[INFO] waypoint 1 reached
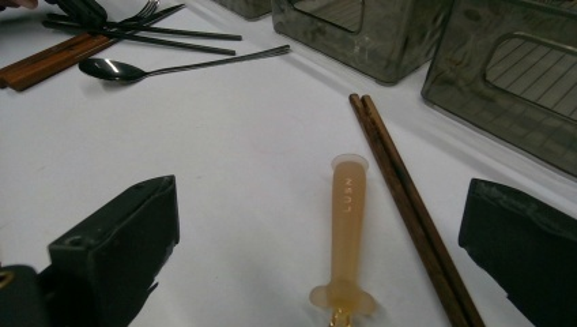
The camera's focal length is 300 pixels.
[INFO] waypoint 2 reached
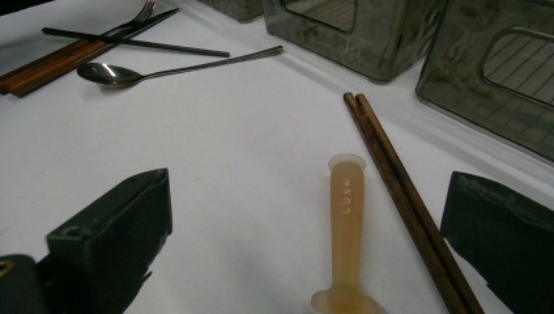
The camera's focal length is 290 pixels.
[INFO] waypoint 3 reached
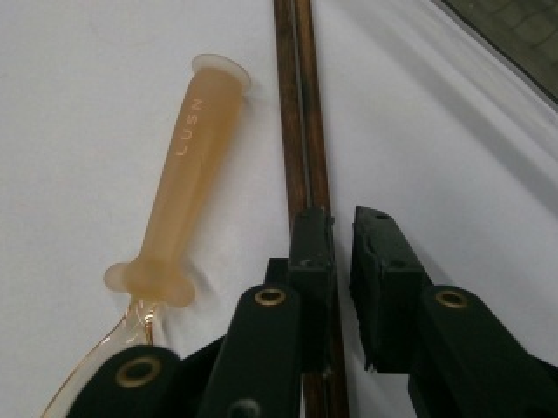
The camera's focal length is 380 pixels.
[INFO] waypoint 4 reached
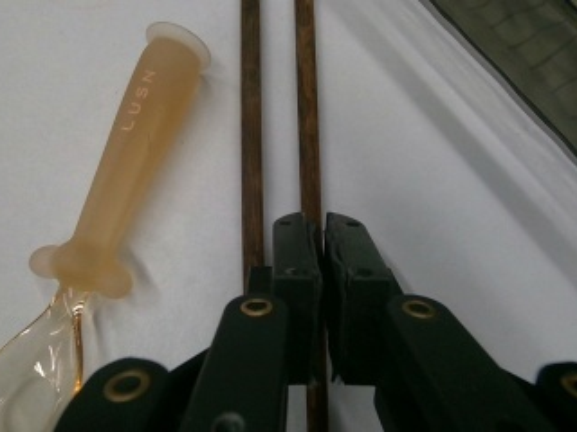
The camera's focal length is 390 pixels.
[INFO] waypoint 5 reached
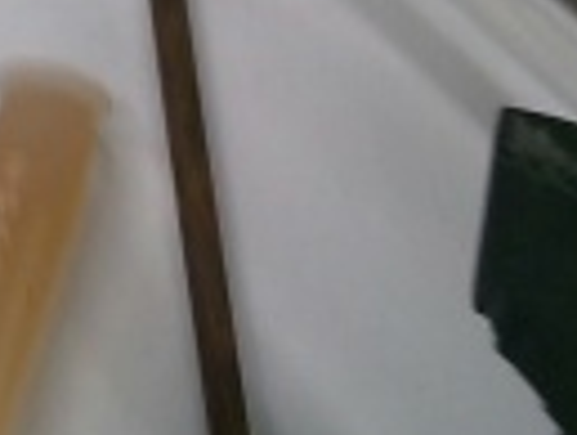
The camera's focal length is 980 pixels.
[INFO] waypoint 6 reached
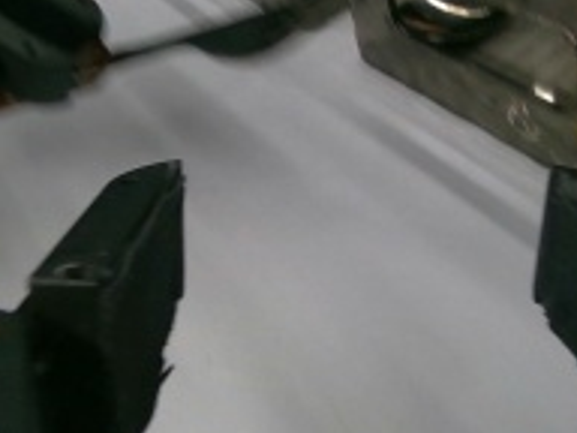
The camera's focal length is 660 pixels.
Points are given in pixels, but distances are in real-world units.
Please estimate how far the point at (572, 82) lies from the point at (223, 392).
approx. 174 mm
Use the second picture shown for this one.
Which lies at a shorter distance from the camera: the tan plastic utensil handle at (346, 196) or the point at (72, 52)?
the tan plastic utensil handle at (346, 196)
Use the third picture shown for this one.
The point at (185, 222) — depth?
approx. 115 mm
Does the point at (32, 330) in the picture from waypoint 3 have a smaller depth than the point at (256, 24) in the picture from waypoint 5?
yep
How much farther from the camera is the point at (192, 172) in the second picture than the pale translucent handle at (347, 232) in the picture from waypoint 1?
43 mm
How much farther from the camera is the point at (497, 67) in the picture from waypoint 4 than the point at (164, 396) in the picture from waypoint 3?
81 mm
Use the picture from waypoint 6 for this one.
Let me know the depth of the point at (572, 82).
approx. 250 mm
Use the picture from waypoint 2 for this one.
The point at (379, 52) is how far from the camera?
approx. 205 mm
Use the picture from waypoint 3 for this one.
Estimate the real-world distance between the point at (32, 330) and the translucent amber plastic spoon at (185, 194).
approx. 62 mm
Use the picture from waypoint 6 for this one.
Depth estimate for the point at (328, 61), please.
approx. 296 mm
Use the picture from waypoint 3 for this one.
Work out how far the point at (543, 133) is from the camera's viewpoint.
approx. 123 mm
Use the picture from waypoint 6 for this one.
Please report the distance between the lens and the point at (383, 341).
approx. 204 mm
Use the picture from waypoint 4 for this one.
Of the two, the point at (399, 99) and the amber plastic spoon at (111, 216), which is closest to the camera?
the amber plastic spoon at (111, 216)
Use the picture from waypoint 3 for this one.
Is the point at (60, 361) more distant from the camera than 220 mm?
nope
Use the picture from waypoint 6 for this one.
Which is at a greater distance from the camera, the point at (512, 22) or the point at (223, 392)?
the point at (512, 22)
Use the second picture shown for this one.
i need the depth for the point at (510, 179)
approx. 157 mm
